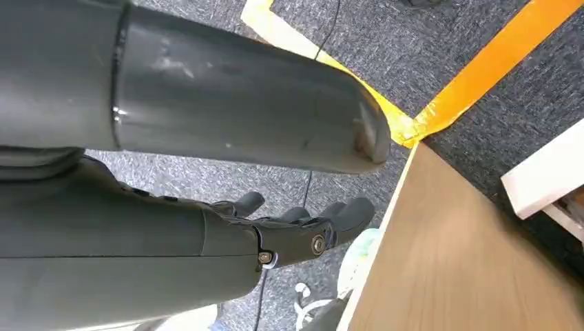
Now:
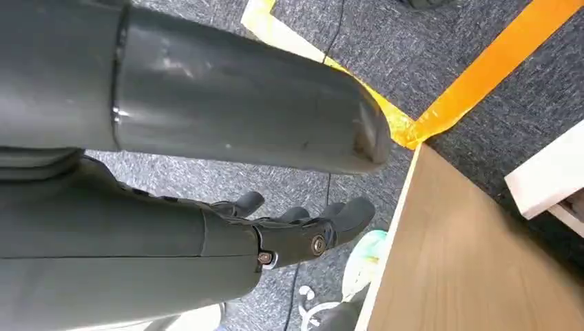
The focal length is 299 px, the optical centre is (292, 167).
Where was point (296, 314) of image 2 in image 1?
[292, 311]
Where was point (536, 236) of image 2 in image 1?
[531, 237]
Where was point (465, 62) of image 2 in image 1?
[464, 60]
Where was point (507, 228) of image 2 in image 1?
[501, 228]
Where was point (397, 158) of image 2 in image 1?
[394, 156]
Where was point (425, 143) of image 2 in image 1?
[423, 142]
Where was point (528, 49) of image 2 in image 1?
[526, 48]
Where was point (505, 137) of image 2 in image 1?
[502, 137]
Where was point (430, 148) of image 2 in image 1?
[427, 147]
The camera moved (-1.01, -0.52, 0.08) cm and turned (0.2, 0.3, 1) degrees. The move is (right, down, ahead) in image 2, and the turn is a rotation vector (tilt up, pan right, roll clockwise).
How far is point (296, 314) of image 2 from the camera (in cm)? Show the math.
In image 1: (292, 311)
Lens distortion: small
Corrected for the turn = (292, 311) rotated by (-0.2, -0.3, -1) degrees = (293, 312)
Parallax in x = 293 - 296 = -3 px, too small to triangulate
Depth by eye ≈ 97.2 cm
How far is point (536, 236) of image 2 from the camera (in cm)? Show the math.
In image 1: (531, 237)
Lens distortion: small
Corrected for the turn = (531, 237) rotated by (-0.2, -0.3, -1) degrees = (530, 234)
Parallax in x = 530 - 536 = -6 px, too small to triangulate
Depth by eye ≈ 58.2 cm
